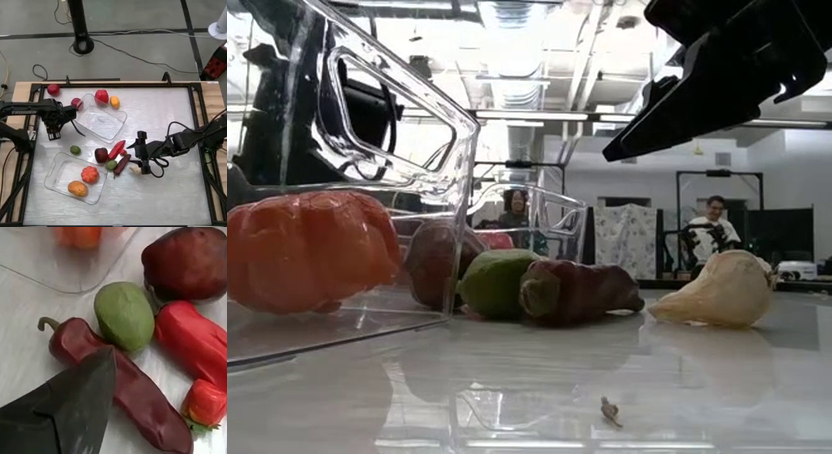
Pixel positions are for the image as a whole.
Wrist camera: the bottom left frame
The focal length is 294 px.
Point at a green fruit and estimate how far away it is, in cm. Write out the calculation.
Pixel: (123, 316)
Endpoints: (116, 282), (135, 352)
Size in pixels = sqrt((135 - 116)**2 + (352 - 282)**2) = 73 px
True size ~ 5.4 cm
Distance = focal length * true size / size in pixels = 294 * 5.4 / 73 = 21.7 cm
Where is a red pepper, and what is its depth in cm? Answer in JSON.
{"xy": [209, 357], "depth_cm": 21.4}
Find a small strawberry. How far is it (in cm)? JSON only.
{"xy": [206, 405], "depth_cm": 19.6}
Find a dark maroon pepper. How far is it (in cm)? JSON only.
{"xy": [123, 390], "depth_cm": 18.2}
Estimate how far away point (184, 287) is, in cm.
22.6
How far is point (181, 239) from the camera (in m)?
0.226
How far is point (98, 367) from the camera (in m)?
0.085
